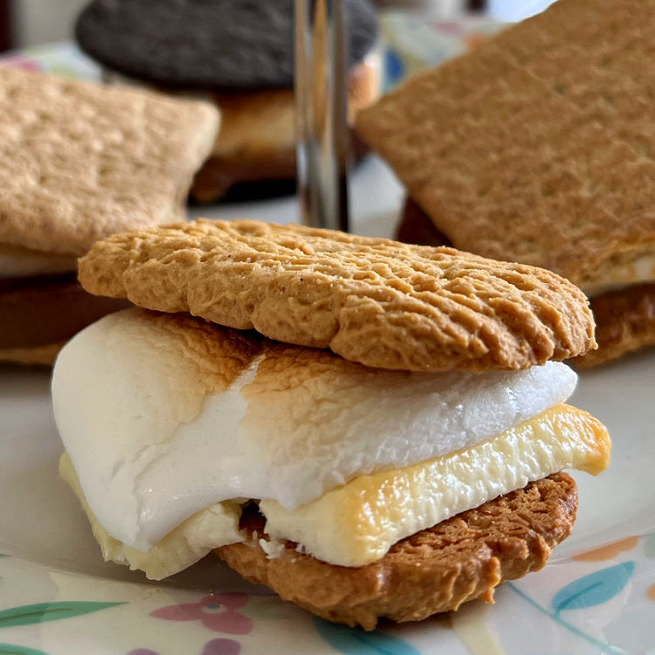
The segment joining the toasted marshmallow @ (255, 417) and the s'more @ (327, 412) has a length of 0.8 cm.
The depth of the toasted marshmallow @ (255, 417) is 15.7 cm.
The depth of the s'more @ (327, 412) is 15.5 cm.
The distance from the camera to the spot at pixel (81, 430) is 17.1 cm.
